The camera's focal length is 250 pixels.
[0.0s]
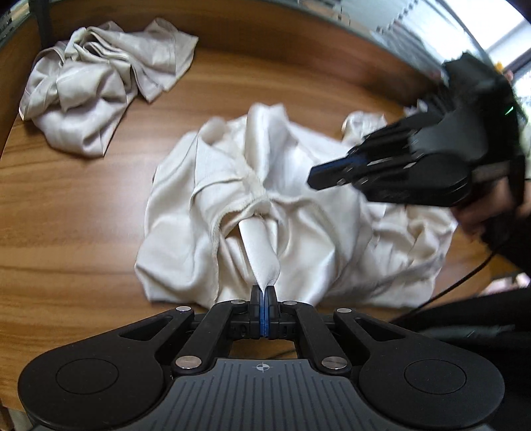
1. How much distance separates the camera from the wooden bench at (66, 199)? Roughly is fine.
~23 cm
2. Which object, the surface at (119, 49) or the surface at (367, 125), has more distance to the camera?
the surface at (367, 125)
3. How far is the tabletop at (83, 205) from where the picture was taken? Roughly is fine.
~24 cm
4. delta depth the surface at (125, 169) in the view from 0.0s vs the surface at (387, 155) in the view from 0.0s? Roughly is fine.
~6 cm
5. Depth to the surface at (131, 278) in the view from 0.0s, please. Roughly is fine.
~24 cm
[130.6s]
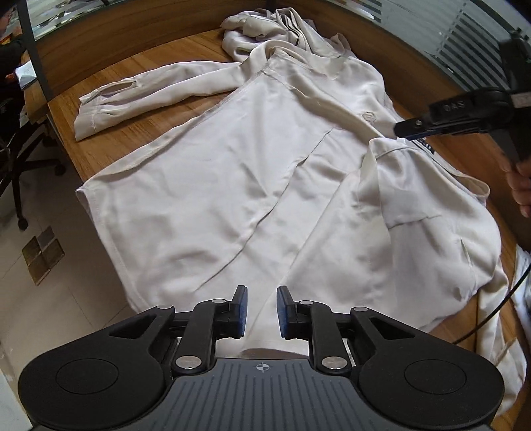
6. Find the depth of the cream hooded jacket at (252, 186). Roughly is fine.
~28 cm
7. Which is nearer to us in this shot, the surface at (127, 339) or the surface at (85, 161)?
the surface at (127, 339)
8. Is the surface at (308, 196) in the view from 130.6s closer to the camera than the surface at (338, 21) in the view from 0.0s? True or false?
true
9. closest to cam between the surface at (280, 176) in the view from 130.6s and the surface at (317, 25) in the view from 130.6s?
the surface at (280, 176) in the view from 130.6s
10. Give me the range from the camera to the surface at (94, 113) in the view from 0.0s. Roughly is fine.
~24 cm
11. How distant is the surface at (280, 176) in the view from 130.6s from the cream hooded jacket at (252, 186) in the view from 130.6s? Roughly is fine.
~4 cm
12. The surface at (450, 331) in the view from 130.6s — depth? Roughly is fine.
~25 cm
